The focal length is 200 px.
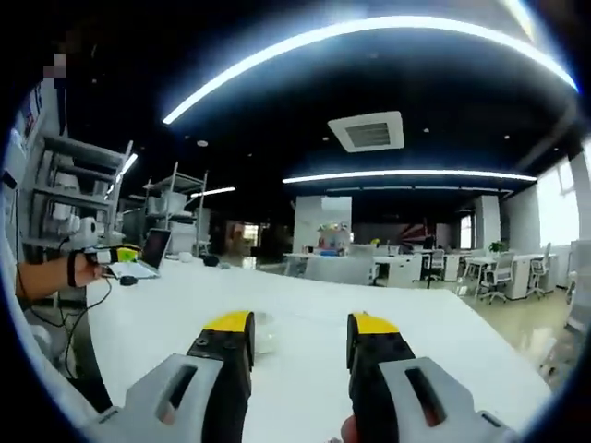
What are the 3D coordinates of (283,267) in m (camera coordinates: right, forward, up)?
(-0.345, 4.147, -0.959)

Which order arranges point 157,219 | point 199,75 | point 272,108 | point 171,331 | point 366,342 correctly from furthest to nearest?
point 157,219 → point 272,108 → point 199,75 → point 171,331 → point 366,342

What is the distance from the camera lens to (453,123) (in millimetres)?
1875

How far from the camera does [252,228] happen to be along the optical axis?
5.012 metres

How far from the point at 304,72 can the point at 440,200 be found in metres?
4.689

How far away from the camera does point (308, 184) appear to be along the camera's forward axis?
16.545ft

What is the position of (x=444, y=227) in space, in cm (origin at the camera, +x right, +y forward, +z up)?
(384.9, 416.0, -12.1)

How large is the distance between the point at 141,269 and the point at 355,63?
2.491 metres

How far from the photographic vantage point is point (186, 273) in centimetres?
100.6

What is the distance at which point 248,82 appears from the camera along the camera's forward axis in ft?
6.020

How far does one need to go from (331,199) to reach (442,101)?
3374mm

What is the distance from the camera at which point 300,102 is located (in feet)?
7.263

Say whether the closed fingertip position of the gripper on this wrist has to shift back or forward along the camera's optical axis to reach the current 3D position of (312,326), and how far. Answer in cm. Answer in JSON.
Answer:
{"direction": "forward", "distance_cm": 38.0}

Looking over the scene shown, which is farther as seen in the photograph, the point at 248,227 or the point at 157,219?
the point at 248,227

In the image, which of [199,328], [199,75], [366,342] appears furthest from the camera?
[199,75]

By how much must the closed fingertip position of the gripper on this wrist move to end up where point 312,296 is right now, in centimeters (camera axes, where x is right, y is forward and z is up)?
(4.5, 70.3, -27.5)

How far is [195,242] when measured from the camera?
2.837 metres

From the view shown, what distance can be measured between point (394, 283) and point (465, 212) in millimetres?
3228

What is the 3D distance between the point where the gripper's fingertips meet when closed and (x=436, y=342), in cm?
45.7

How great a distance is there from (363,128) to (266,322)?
8.275 feet

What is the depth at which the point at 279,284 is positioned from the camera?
3.376ft

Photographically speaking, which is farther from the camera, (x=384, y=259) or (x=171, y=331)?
(x=384, y=259)

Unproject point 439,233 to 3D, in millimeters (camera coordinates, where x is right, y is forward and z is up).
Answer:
(3687, 4222, -268)

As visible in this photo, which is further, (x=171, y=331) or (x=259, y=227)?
(x=259, y=227)

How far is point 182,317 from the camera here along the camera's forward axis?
43.6cm

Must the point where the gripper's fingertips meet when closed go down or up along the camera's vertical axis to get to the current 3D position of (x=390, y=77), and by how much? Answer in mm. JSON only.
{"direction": "up", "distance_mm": 1664}

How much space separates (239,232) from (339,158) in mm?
3160
